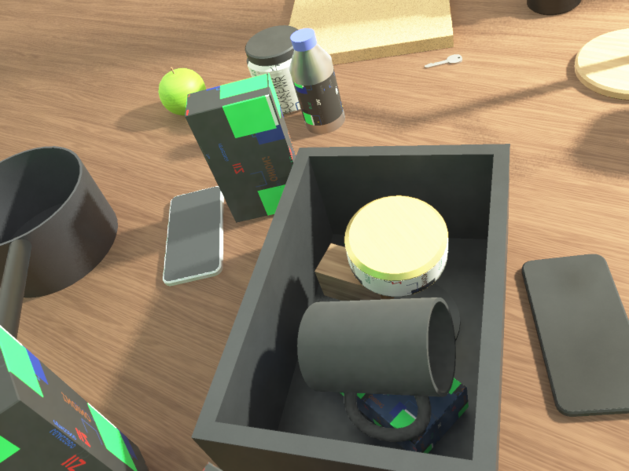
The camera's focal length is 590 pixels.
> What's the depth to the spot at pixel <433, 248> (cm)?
47.0 cm
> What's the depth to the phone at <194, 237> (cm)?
69.9 cm
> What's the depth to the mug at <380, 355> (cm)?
41.4 cm
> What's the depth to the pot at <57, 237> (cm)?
66.1 cm
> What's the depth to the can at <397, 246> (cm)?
47.7 cm
